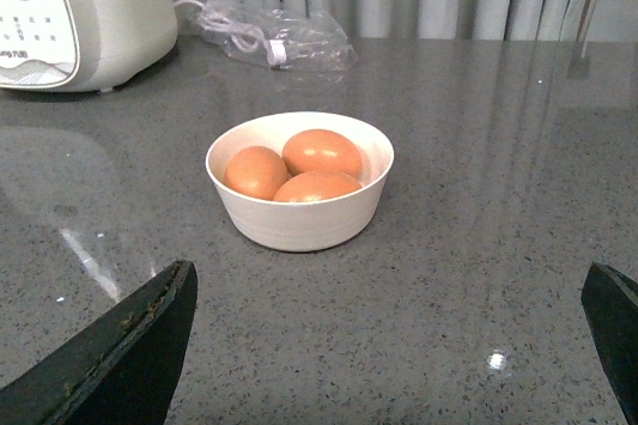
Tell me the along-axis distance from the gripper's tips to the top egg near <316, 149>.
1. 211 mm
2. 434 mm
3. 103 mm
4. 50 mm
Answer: 1
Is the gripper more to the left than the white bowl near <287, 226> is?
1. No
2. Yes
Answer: 1
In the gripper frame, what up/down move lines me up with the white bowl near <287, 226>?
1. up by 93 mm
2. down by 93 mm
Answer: 2
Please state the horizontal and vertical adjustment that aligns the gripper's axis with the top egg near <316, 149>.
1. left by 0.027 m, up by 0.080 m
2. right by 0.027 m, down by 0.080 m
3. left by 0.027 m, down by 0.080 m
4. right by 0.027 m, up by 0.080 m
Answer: 3
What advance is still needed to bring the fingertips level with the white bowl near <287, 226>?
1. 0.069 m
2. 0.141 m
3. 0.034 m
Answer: 2
